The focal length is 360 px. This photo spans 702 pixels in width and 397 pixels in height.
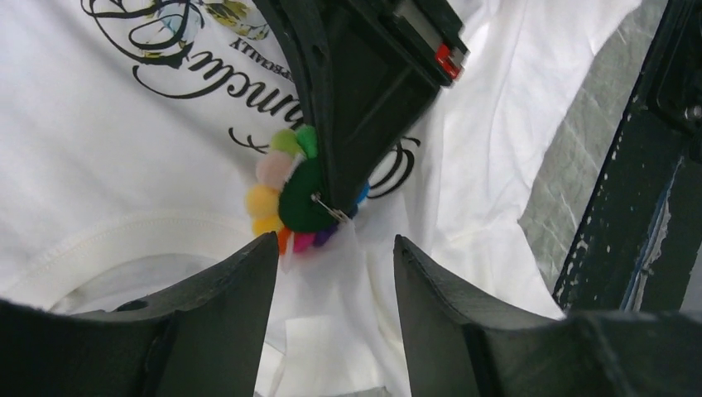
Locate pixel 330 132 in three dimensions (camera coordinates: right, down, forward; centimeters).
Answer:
(-0.9, -3.1, 16.6)

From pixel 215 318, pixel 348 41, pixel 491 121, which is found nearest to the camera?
pixel 215 318

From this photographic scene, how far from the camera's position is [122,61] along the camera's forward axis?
20.6cm

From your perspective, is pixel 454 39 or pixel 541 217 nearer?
pixel 454 39

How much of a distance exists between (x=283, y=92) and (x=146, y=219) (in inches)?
4.28

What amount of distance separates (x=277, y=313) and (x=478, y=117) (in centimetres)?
18.8

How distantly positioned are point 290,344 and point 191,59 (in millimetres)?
184

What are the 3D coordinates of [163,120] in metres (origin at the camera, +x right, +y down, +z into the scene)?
(-0.110, -0.048, 0.210)

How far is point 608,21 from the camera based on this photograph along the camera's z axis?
0.942 feet

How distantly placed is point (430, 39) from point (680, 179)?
11.80 inches

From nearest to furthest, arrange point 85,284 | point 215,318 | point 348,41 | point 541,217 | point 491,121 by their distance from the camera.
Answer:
point 215,318 → point 348,41 → point 85,284 → point 491,121 → point 541,217

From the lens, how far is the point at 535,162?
10.71 inches

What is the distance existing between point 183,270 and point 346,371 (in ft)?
0.388

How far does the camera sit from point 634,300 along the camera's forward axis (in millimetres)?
289

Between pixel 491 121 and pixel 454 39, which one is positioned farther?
pixel 491 121

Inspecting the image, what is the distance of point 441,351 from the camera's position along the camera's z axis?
71 mm

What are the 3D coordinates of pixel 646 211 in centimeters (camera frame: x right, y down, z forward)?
(25.3, 0.9, 30.0)

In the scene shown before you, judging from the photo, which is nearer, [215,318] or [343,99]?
[215,318]

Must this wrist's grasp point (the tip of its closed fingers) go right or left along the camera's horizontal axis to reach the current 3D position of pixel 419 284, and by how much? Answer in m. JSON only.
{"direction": "right", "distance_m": 0.024}

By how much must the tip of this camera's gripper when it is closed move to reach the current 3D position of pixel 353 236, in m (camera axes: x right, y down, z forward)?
(0.008, 0.003, 0.052)

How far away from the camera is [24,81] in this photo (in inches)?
7.60

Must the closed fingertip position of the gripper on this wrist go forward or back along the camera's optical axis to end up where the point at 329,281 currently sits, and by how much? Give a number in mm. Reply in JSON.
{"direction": "forward", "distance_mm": 50}

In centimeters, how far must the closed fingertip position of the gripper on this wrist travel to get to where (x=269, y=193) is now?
4.0

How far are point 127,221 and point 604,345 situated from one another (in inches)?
8.97

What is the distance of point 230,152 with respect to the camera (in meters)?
0.216

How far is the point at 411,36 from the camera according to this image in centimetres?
14.9

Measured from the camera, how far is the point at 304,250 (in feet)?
0.632
